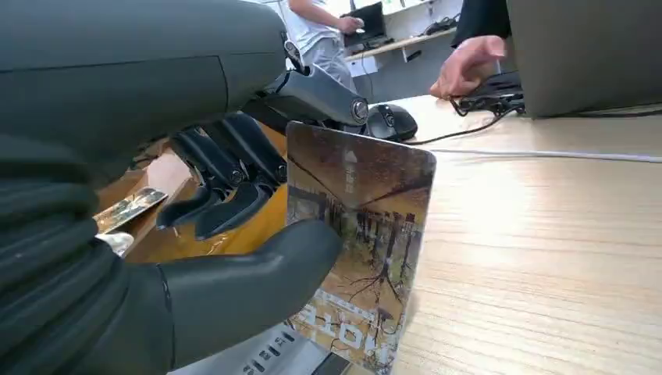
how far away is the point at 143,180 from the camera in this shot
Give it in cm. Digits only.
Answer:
32.7
